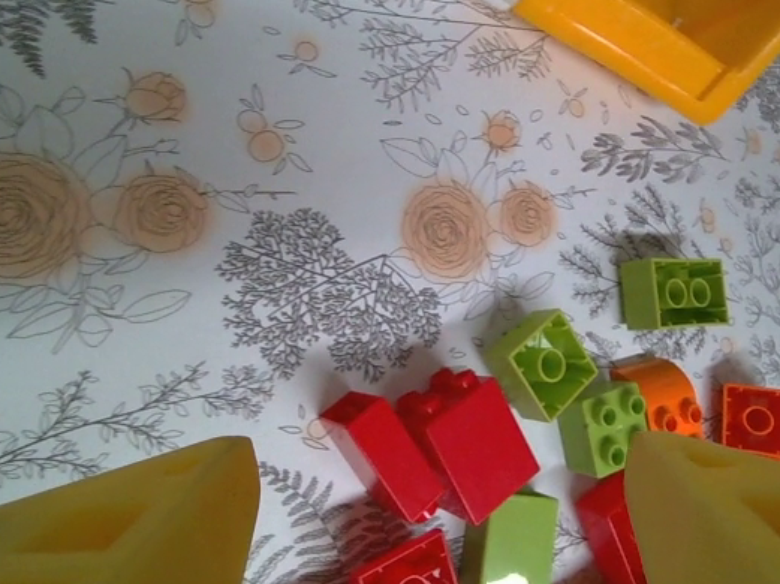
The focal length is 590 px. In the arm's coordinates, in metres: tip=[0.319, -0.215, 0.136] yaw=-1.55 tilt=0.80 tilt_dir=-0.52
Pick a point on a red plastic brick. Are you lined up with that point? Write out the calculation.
Red plastic brick: pixel (369, 432)
Spot straight below the gripper: (275, 416)
Gap right in the image: about 0.023 m
Gap up in the image: about -0.004 m
Image right, in the arm's axes = (cos(yaw), sin(yaw)) = (cos(-1.55), sin(-1.55)) = (0.021, -1.000)
Image up, in the arm's axes = (-sin(yaw), cos(yaw)) = (1.000, 0.021)
Move = gap right * image right + gap up * image up = 0.023 * (0.021, -1.000) + (-0.004) * (1.000, 0.021) = (-0.004, -0.023) m
New position = tip + move = (0.319, -0.215) + (-0.004, -0.023) = (0.315, -0.238) m
Distance to move = sqrt((-0.004)^2 + (-0.023)^2) = 0.023 m
Lined up (within 0.02 m)? 0.023 >= 0.02, so no
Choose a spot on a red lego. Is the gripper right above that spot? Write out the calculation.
Red lego: pixel (461, 424)
Spot straight below the gripper: (275, 416)
Gap right in the image: about 0.055 m
Gap up in the image: about -0.003 m
Image right, in the arm's axes = (cos(yaw), sin(yaw)) = (cos(-1.55), sin(-1.55)) = (0.021, -1.000)
Image up, in the arm's axes = (-sin(yaw), cos(yaw)) = (1.000, 0.021)
Move = gap right * image right + gap up * image up = 0.055 * (0.021, -1.000) + (-0.003) * (1.000, 0.021) = (-0.002, -0.055) m
New position = tip + move = (0.319, -0.215) + (-0.002, -0.055) = (0.317, -0.270) m
Distance to move = sqrt((-0.002)^2 + (-0.055)^2) = 0.055 m
Lined up (within 0.02 m)? 0.055 >= 0.02, so no
